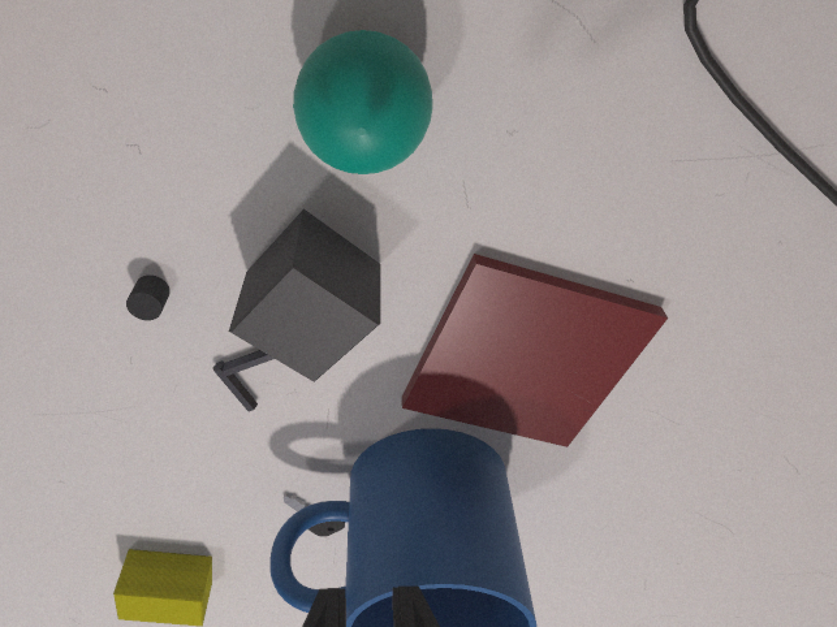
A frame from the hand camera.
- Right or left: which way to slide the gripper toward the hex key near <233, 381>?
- left
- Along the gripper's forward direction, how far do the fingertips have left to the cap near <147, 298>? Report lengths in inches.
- 5.2 in
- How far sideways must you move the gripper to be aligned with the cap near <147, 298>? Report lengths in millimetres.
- 86 mm left
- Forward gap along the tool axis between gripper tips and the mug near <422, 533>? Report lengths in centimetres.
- 10.0 cm
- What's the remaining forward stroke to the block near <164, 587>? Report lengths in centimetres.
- 15.8 cm
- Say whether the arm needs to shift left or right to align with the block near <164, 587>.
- left
